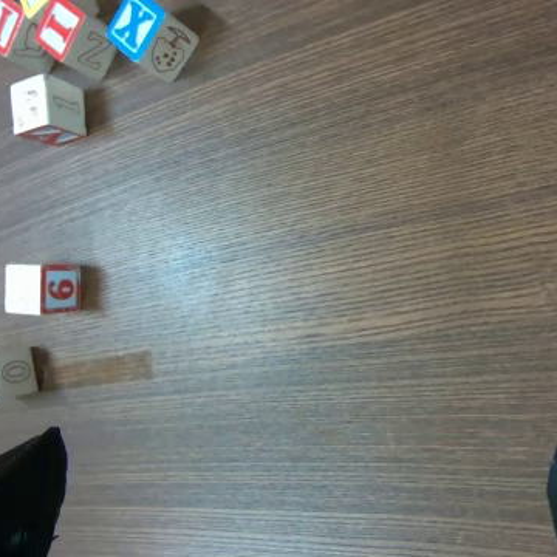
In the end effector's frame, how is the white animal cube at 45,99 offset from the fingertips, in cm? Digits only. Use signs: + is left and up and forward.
(15.1, 4.5, 22.8)

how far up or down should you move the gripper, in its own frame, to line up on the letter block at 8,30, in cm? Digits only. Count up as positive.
8.2

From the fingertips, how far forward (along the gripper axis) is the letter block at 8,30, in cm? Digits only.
25.7

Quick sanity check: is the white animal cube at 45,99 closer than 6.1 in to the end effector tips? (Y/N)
N

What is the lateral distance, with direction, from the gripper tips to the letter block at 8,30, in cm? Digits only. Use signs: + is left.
18.0

